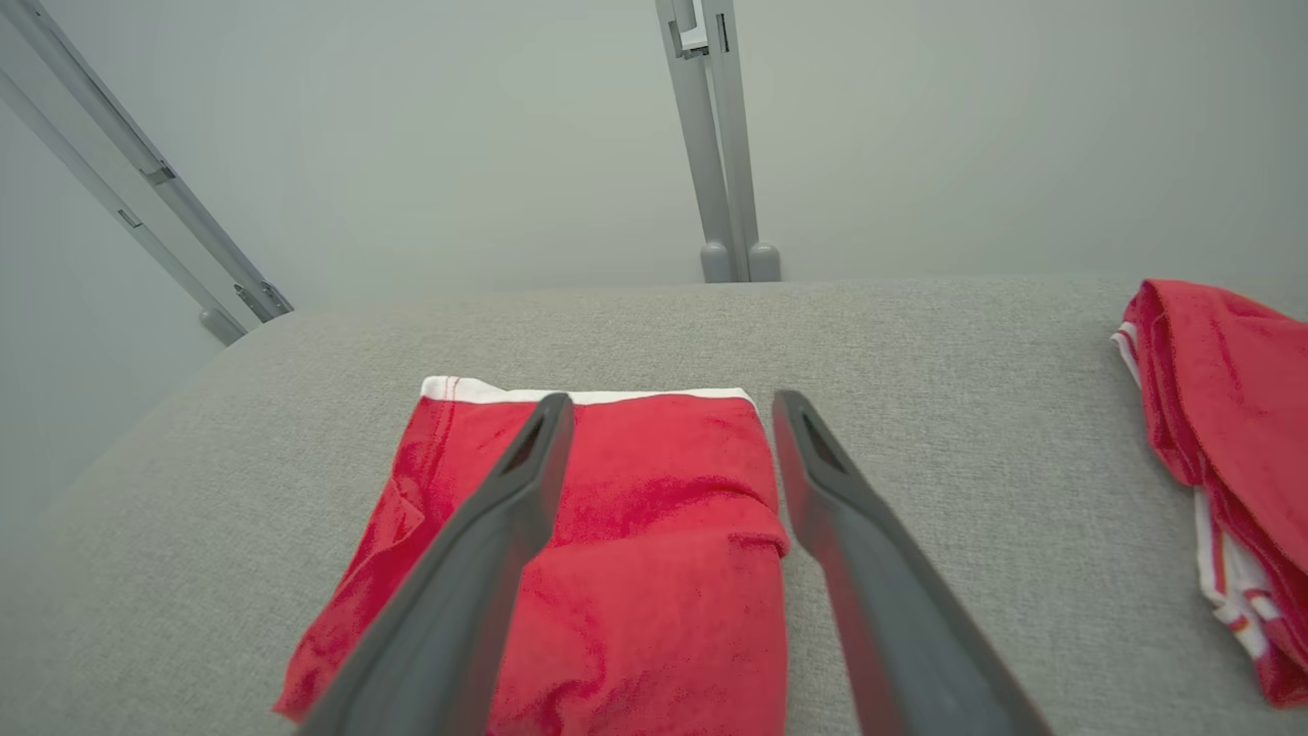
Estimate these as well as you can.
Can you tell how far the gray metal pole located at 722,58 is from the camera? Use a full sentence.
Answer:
The distance between the lens and the gray metal pole located at 722,58 is 53.5cm.
